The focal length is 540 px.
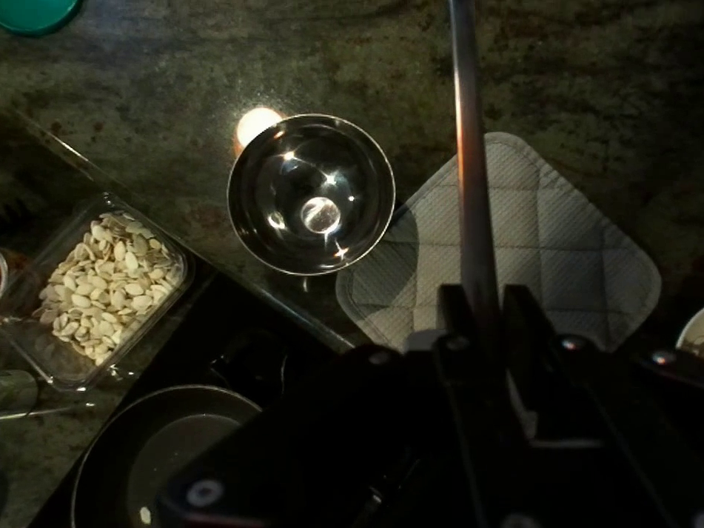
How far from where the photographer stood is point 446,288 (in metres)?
0.163

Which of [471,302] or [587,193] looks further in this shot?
[587,193]

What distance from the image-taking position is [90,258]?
58.7 cm

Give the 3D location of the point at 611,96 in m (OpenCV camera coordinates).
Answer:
(0.230, -0.148, 0.468)

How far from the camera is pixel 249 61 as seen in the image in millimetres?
481

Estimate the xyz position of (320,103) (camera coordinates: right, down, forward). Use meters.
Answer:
(-0.026, -0.139, 0.472)

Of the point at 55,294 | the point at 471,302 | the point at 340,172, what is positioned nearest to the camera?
the point at 471,302

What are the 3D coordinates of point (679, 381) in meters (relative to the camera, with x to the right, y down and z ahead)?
(0.068, 0.024, 0.108)

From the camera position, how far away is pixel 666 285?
1.427 ft

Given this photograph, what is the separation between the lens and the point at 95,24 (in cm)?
49.4

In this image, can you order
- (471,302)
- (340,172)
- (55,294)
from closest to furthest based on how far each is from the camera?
1. (471,302)
2. (340,172)
3. (55,294)

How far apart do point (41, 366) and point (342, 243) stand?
1.148 ft

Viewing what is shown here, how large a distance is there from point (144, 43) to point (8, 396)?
0.372 m

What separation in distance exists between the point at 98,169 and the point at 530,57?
1.268 ft

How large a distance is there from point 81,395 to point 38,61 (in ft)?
1.123

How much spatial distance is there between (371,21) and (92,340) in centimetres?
43.2

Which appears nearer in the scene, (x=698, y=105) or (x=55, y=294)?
(x=698, y=105)

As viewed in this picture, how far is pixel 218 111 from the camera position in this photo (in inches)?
18.63

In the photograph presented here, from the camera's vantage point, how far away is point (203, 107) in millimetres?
474

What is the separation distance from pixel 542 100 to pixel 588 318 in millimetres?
194

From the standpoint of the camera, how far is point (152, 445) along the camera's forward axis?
1.760 feet

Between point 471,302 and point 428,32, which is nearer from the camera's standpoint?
point 471,302

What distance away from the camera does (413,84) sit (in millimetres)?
474
